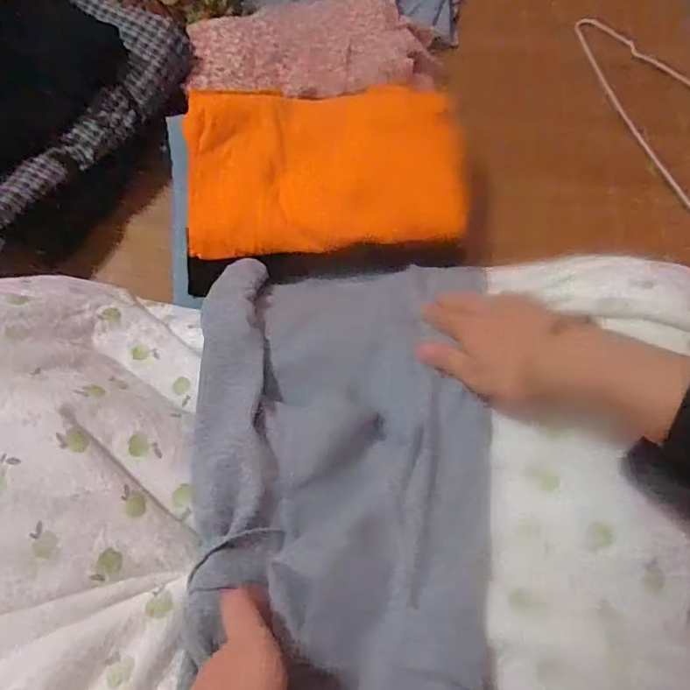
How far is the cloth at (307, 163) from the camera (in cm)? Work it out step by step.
Edges: (187, 176), (463, 167)
True span ≈ 28.5 cm
Span in the image = √((463 - 187)² + (176 - 167)²) = 276 px
Focal length ≈ 550 px
Distance from the camera = focal length · true span / span in the image = 550 · 28.5 / 276 = 56.8 cm
